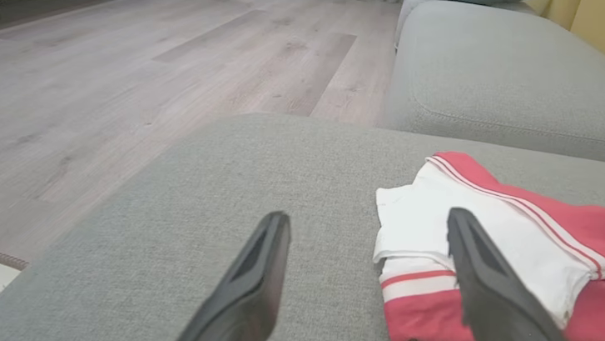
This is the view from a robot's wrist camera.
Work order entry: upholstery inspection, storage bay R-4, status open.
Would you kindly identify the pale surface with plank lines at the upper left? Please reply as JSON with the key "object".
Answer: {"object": "wood-look floor"}
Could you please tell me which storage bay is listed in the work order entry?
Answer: Storage bay R-4
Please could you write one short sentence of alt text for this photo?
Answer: A two-fingered gripper reaches over a grey sofa towards a piece of red and white fabric.
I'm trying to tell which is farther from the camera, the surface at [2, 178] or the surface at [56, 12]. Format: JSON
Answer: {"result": "surface at [56, 12]"}
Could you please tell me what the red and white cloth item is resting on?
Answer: The red and white cloth item is resting on a grey upholstered seat.
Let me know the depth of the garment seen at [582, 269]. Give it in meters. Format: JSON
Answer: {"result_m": 0.22}
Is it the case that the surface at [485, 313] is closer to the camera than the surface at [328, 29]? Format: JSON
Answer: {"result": true}
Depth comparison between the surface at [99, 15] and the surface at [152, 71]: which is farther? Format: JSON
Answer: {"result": "surface at [99, 15]"}
